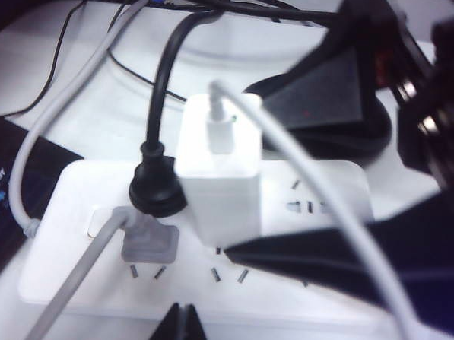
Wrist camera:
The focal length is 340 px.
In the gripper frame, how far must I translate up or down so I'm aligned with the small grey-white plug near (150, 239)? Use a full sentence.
The up/down move of the end effector in its own frame that lines it up with the small grey-white plug near (150, 239) is 0.027m down.
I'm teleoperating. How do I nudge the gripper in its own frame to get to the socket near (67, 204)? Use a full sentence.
In the gripper's frame, the offset from the fingertips to the socket near (67, 204) is 0.078m left, 0.036m down and 0.099m forward.
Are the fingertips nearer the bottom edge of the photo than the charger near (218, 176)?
Yes.
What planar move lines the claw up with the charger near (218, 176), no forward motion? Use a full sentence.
The gripper is lined up with the charger near (218, 176) once it moves 0.009m right and 0.017m up.
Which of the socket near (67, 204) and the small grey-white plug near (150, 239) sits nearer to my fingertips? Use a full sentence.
In the comparison of the socket near (67, 204) and the small grey-white plug near (150, 239), the gripper's nearest is the small grey-white plug.
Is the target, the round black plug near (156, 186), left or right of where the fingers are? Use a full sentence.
With respect to the fingers, the round black plug near (156, 186) is located on the left.
